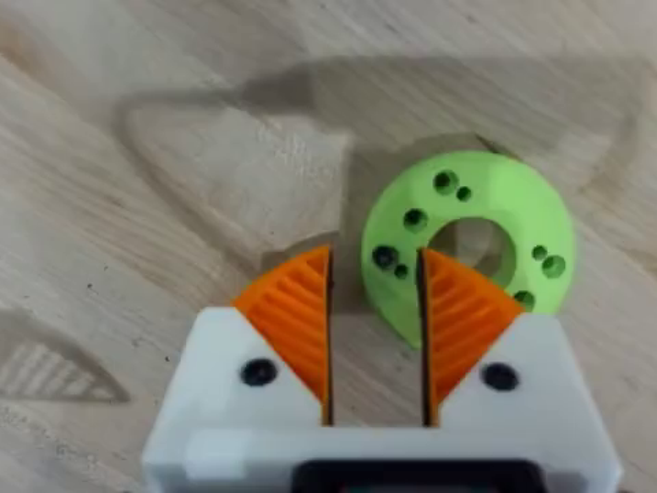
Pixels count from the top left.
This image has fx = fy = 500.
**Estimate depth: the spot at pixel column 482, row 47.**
0.201 m.

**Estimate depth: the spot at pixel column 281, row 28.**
0.202 m.

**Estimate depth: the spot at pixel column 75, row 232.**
0.225 m.

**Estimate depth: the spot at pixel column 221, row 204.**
0.220 m.

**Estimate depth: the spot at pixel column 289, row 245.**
0.224 m.

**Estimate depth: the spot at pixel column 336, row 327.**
0.232 m.

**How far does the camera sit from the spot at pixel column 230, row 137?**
0.213 m.

